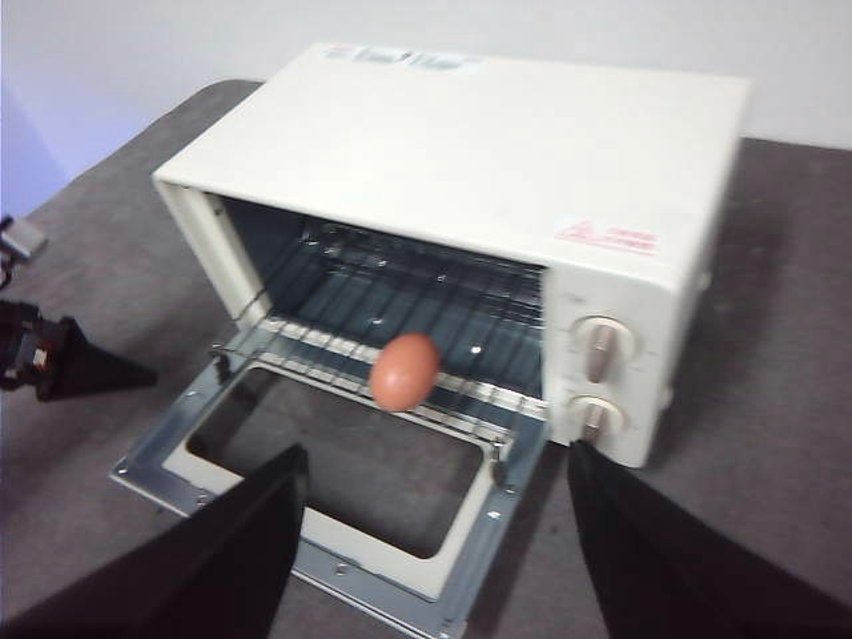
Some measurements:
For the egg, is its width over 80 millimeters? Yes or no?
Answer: No
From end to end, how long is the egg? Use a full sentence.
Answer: Taking its longest dimension, the egg measures about 61 millimeters.
